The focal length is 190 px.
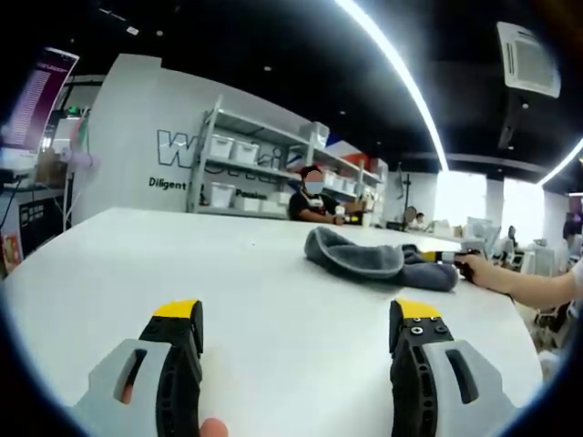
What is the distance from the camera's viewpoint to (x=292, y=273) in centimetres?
32.3

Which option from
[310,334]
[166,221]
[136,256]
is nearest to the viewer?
[310,334]

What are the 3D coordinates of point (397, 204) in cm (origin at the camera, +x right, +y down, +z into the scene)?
(313.1, -41.9, 531.0)

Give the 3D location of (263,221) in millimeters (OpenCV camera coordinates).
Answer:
(-169, 19, 1042)

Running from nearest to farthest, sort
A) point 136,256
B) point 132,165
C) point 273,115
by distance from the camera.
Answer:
point 136,256 < point 132,165 < point 273,115

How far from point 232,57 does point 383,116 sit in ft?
9.55

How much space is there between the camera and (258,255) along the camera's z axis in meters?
0.40

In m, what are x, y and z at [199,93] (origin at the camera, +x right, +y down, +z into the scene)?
(-1.394, -1.815, 2.125)

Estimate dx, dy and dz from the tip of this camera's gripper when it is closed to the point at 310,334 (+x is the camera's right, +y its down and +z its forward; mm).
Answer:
(17, 59, 34)

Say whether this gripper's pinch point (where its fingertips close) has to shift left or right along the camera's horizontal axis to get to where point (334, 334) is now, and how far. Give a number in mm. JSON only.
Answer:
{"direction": "right", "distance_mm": 41}

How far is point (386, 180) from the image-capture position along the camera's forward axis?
5648mm

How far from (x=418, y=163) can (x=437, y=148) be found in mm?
2140

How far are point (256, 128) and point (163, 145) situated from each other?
1.31m

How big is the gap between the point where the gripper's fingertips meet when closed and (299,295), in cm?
12.9

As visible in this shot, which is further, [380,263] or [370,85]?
[370,85]

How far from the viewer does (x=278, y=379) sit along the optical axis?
9.7 centimetres

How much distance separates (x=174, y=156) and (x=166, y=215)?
194.3 centimetres

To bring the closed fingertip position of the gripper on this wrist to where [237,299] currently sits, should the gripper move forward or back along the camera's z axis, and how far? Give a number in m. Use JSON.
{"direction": "forward", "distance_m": 0.078}

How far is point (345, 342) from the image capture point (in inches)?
5.79

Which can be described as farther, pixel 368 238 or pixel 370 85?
pixel 370 85

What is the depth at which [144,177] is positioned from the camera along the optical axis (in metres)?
1.88

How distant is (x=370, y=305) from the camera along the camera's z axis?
22.7cm

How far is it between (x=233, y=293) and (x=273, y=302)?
5.1 cm

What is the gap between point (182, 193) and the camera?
2.29m

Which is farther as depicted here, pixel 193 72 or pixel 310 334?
pixel 193 72

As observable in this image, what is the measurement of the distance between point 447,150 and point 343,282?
5525 millimetres

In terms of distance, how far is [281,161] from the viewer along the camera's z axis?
129.61 inches
